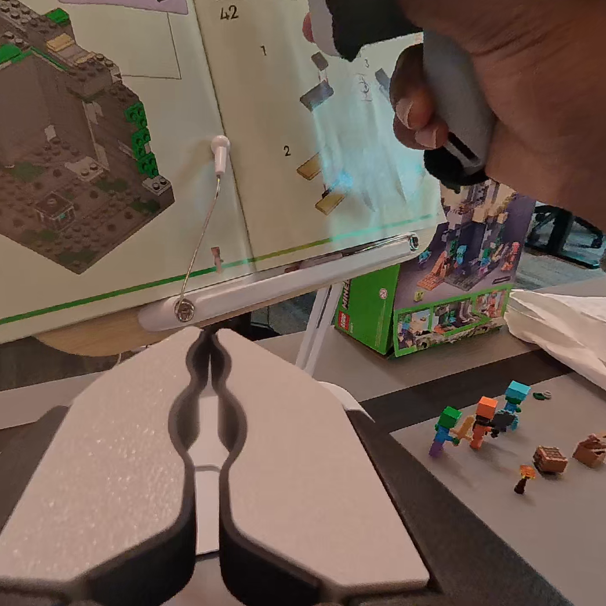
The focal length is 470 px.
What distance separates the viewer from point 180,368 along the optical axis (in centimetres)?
10.2

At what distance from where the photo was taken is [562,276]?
3.022 metres

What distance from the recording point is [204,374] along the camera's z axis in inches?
4.55

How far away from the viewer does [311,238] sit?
11.03 inches

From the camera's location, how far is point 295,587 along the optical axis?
62 millimetres

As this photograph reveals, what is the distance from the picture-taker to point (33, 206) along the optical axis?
0.626 feet

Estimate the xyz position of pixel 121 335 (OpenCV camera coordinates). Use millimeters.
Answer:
(-92, 17, 220)

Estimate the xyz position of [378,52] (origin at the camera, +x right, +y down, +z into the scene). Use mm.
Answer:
(43, -160, 351)

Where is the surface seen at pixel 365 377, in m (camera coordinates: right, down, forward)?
(0.060, 0.084, 0.508)

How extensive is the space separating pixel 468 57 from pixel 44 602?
23.5 centimetres

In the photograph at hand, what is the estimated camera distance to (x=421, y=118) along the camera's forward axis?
0.232 meters

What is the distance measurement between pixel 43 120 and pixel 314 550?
20.8 cm

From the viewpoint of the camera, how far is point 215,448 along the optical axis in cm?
36.4

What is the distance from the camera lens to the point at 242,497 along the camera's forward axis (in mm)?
72
